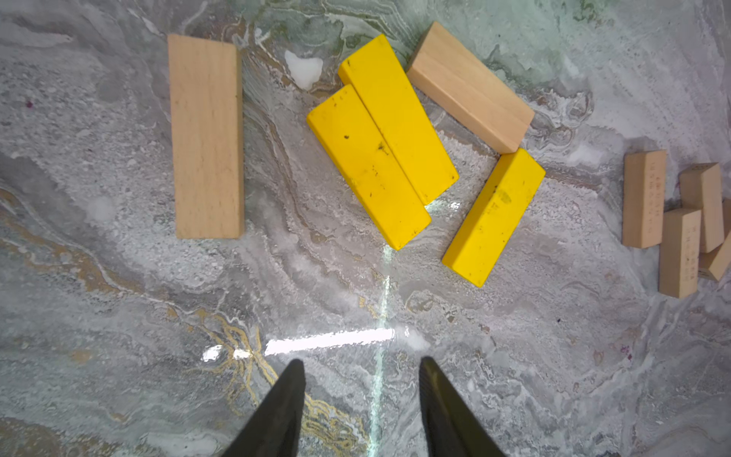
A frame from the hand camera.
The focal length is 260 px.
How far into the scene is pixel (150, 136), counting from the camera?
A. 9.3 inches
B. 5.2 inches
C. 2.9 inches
B.

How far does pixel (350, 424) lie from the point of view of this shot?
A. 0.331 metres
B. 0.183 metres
B.

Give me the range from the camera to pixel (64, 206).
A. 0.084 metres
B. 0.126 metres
B.

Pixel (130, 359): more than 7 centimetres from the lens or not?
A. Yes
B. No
A.

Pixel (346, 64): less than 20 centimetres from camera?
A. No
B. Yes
B.

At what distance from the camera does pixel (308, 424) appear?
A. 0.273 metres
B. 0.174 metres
B.

